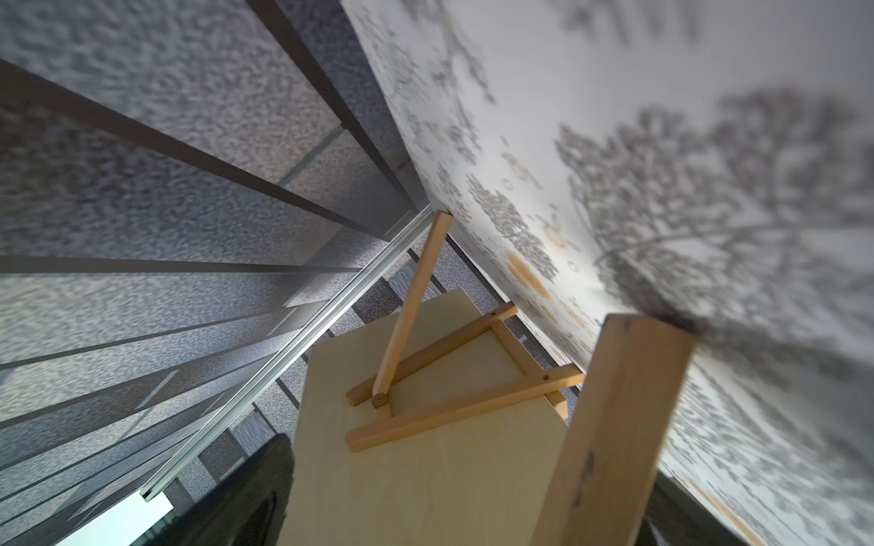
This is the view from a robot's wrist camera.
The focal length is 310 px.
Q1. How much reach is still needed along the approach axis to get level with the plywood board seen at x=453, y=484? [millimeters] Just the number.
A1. 113

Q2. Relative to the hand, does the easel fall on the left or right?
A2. right

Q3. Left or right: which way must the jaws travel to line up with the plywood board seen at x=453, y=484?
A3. right

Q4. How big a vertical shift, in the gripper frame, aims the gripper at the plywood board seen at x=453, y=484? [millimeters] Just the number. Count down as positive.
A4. +204

